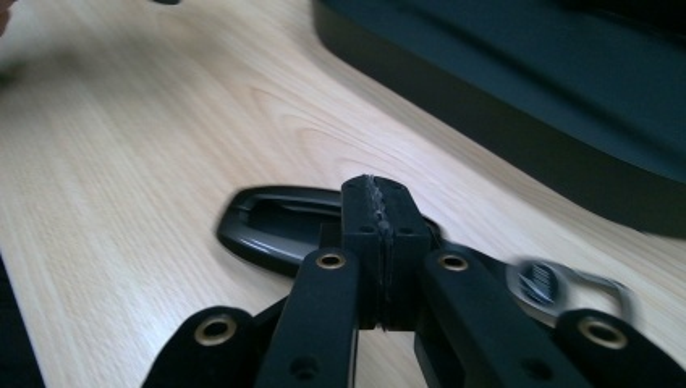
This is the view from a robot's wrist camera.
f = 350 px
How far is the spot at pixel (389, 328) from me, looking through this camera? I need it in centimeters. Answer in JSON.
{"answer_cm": 8.2}

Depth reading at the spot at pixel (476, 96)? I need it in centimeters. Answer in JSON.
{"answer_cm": 15.4}

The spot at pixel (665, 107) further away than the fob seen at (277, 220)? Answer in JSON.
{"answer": true}

